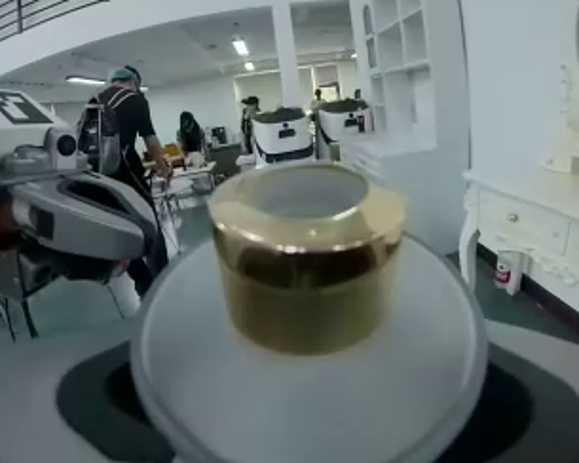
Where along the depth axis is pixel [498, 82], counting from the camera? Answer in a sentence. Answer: From the viewpoint of this photo, pixel [498, 82] is 1.22 metres away.
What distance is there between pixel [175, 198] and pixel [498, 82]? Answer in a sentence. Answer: As the crow flies, pixel [175, 198] to pixel [498, 82] is 4.77 metres.
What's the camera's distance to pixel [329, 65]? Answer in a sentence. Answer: Pixel [329, 65] lies at roughly 5.16 metres from the camera.
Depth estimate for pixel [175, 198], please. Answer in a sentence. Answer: Seen from the camera, pixel [175, 198] lies at a depth of 4.81 metres.
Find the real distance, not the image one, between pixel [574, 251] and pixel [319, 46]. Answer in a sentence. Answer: The direct distance between pixel [574, 251] and pixel [319, 46] works out to 5.53 metres.
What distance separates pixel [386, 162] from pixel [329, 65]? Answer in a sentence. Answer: The direct distance between pixel [386, 162] and pixel [329, 65] works out to 4.58 metres.
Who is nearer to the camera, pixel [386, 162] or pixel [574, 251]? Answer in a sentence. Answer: Between pixel [574, 251] and pixel [386, 162], the nearer to the camera turns out to be pixel [574, 251].
